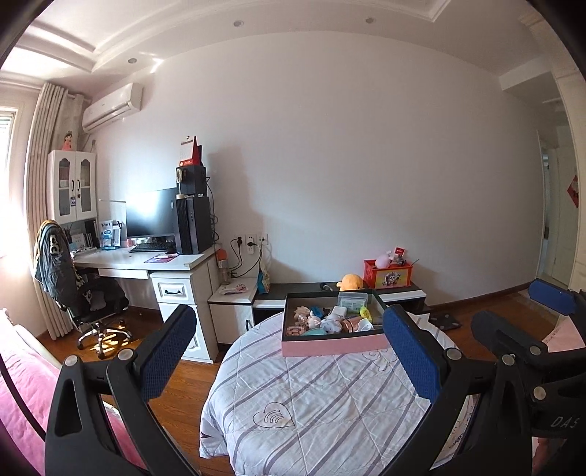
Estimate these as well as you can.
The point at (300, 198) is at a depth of 1.64 m.
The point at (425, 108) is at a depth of 1.45 m.
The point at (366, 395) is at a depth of 0.33 m.
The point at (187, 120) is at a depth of 1.57 m.
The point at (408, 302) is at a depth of 1.39 m.
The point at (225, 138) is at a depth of 1.59 m.
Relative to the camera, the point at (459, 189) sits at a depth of 1.55 m.
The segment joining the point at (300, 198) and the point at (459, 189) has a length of 1.44 m.
